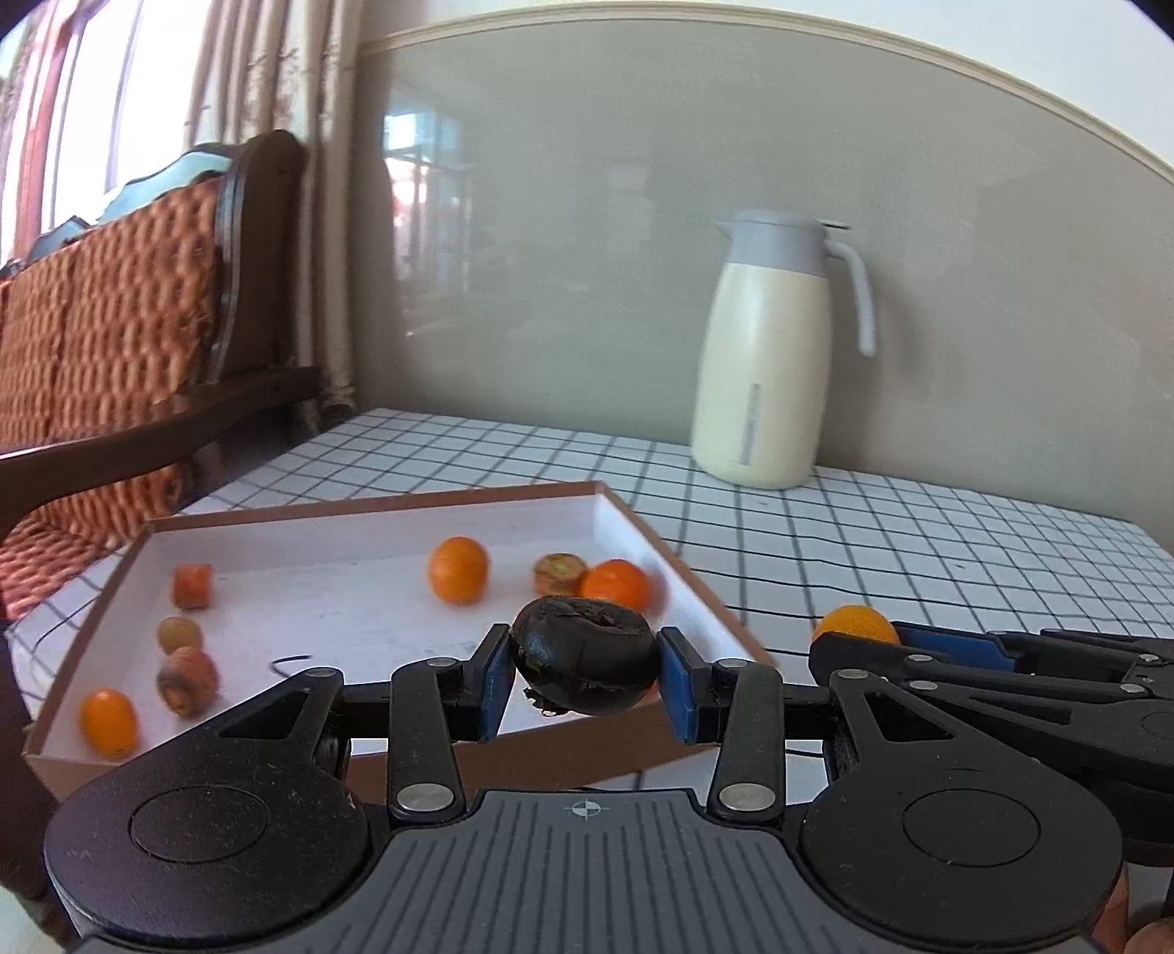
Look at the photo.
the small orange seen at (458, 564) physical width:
3.6 cm
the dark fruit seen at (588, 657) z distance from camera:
12.7 cm
